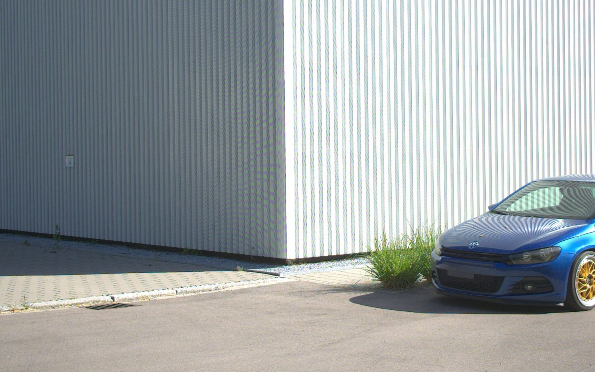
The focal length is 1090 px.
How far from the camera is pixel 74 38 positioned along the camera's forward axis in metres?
19.6

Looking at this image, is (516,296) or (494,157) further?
(494,157)

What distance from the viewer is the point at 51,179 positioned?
20527mm

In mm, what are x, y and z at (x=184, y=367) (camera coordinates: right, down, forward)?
(-845, 1349, 8122)

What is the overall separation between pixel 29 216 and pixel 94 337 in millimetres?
11966

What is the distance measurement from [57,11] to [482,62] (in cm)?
805

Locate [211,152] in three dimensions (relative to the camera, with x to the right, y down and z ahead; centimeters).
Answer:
(-129, -50, 1628)

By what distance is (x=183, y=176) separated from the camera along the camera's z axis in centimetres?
1689

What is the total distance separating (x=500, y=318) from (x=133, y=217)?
869cm

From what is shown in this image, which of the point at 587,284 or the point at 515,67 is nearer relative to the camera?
the point at 587,284

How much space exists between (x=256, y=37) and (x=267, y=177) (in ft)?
6.45

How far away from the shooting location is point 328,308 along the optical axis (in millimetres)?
11627

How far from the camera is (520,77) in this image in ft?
57.8

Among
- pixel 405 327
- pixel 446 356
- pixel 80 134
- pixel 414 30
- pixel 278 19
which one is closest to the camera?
pixel 446 356

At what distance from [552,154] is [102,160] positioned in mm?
7690

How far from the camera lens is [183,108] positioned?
55.4 ft

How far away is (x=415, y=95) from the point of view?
16156 millimetres

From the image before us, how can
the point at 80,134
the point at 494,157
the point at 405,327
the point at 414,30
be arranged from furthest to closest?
the point at 80,134, the point at 494,157, the point at 414,30, the point at 405,327

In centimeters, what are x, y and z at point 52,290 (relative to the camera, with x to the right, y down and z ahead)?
(-300, 127, 1326)

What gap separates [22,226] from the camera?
21580mm

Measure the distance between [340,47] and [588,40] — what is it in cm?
570

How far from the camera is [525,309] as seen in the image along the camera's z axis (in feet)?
35.9

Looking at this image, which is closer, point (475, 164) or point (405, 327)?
point (405, 327)
